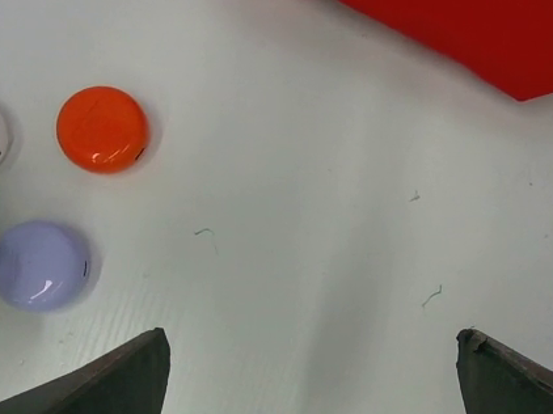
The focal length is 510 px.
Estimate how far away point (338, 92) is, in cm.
30.7
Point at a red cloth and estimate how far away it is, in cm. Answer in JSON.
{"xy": [537, 30], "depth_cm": 27.2}
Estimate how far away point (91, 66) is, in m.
0.300
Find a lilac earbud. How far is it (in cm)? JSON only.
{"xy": [39, 267], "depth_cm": 26.6}
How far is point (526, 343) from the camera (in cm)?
29.2
